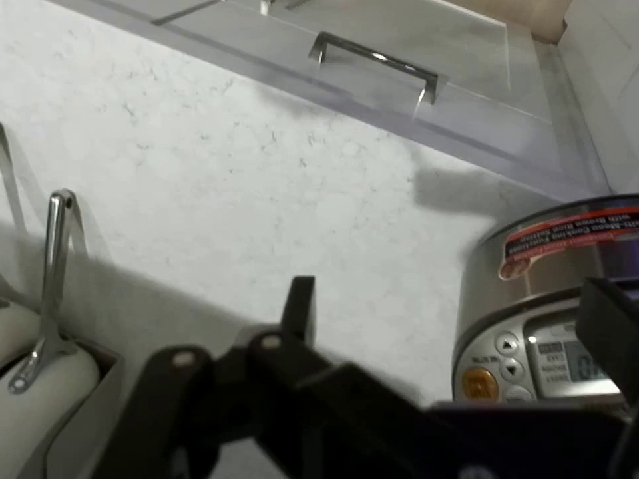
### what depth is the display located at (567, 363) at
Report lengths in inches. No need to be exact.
11 in

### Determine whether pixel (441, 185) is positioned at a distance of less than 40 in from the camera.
Yes

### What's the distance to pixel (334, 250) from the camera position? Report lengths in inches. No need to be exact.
19 in

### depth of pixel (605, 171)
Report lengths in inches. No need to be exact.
19 in

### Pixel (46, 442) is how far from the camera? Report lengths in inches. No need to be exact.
23 in

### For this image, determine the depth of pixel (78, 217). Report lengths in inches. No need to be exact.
22 in

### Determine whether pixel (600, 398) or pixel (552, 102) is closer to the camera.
Pixel (600, 398)

